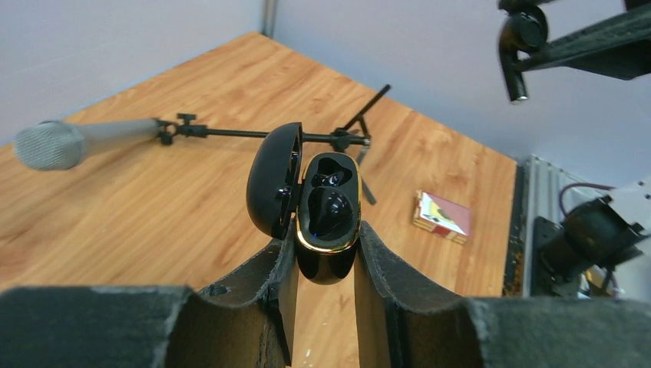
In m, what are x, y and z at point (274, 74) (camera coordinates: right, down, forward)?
(-0.125, -0.247, 0.728)

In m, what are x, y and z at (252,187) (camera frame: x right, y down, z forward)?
(-0.025, 0.000, 0.104)

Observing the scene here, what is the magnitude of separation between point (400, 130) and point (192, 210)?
44.7 cm

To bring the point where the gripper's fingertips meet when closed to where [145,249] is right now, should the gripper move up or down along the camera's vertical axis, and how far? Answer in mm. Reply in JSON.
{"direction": "down", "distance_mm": 59}

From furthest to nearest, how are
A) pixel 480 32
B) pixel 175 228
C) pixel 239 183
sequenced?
pixel 480 32 > pixel 239 183 > pixel 175 228

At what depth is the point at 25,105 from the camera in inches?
17.78

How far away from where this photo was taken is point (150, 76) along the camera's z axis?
0.618 metres

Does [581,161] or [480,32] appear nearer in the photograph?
[480,32]

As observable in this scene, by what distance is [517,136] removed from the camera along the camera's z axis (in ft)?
2.490

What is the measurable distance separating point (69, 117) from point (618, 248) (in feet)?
2.660

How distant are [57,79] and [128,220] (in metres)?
0.243

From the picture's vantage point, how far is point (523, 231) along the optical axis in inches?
23.77

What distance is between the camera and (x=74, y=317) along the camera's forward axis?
0.105ft

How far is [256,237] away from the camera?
45.3 centimetres

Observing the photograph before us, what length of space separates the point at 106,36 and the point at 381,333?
2.040 ft

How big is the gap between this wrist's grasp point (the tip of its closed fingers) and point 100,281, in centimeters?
34.8

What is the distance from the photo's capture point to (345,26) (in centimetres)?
77.9

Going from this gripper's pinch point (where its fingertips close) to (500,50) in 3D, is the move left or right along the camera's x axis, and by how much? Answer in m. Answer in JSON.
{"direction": "right", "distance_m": 0.058}

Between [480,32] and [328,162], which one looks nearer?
[328,162]

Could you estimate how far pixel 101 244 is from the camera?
0.395m

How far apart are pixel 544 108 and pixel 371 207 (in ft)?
1.527

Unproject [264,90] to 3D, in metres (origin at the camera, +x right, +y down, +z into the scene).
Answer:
(-0.137, -0.197, 0.678)

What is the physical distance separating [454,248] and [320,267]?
466 mm

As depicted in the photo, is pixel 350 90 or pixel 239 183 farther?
pixel 350 90

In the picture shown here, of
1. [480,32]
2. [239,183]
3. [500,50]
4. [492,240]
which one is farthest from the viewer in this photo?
[480,32]

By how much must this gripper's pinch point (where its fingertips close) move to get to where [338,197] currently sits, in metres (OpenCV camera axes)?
(0.004, -0.014, -0.038)

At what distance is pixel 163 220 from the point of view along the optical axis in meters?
0.435
